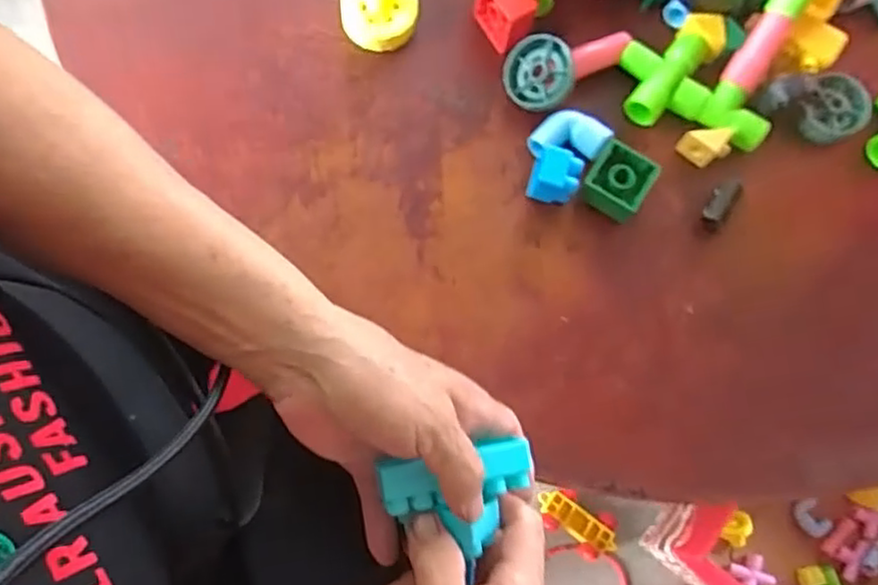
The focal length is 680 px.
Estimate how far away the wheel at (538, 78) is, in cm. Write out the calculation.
Edge pixels: (538, 33), (538, 114)
Real size ~ 4.7 cm
Apparent size = 114 - 33 = 81 px
Depth = focal length * real size / apparent size = 680 * 4.7 / 81 = 39.5 cm
